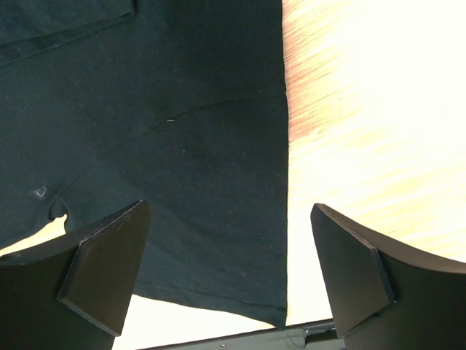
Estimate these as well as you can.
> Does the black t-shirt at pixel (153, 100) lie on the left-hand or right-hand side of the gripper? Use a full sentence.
Compared with the jaws, the black t-shirt at pixel (153, 100) is off to the left.
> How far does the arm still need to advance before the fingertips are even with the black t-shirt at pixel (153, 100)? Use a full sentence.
The black t-shirt at pixel (153, 100) lies ahead of the gripper tips, along the gripper axis, by 0.08 m.
